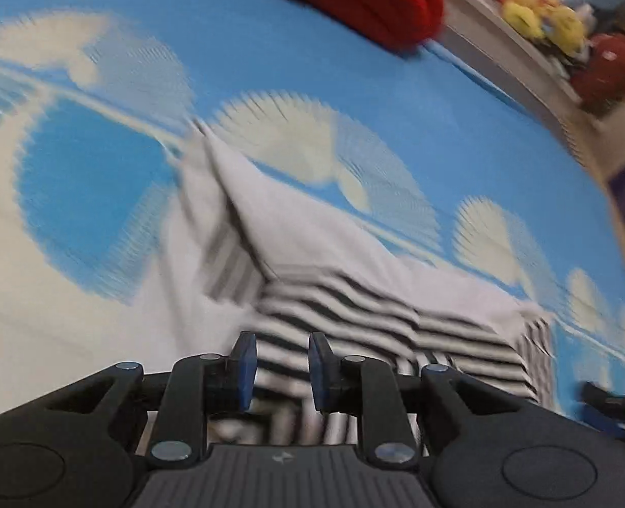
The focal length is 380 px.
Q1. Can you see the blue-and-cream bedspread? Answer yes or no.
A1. yes

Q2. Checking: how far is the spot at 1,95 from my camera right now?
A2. 22.9 cm

